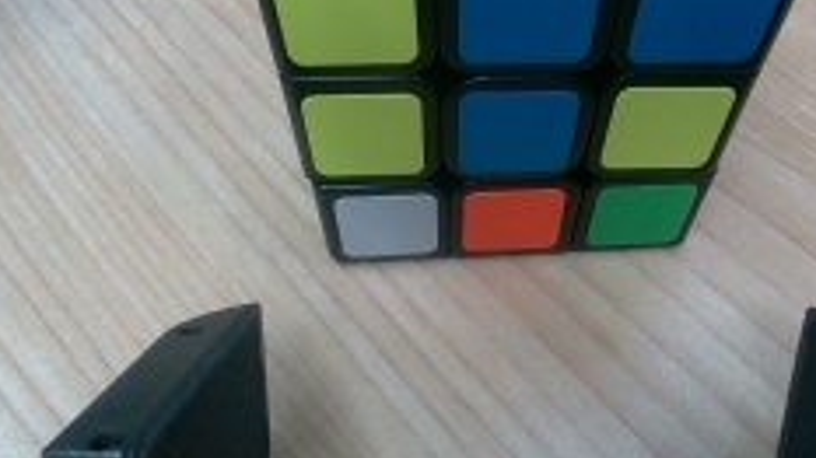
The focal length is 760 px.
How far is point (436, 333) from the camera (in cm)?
11.3
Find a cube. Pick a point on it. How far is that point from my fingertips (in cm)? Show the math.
Where the fingertips would meet: pixel (510, 383), depth ≈ 11.2 cm
Cube: pixel (534, 75), depth ≈ 8.6 cm
Ahead = object depth − fingertip depth = 8.6 − 11.2 = -2.6 cm
Right of the fingertips ≈ 0.1 cm
Down from the fingertips ≈ -3.7 cm
Straight-line distance = √(ahead² + right² + down²) = √((-2.6)² + 0.1² + (-3.7)²) = 4.5 cm
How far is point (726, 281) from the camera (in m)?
0.117
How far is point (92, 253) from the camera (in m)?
0.120
